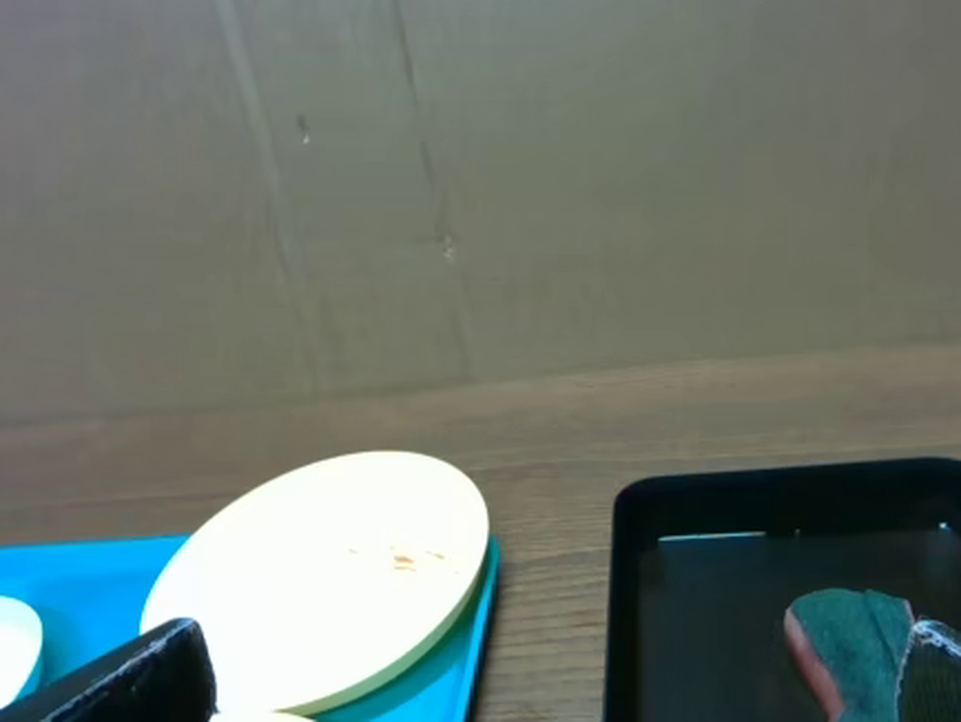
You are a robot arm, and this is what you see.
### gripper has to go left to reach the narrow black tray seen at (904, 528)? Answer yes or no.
no

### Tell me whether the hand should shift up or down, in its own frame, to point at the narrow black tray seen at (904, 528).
down

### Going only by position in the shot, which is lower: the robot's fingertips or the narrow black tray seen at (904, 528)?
the robot's fingertips

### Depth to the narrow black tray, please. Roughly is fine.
~0.38 metres

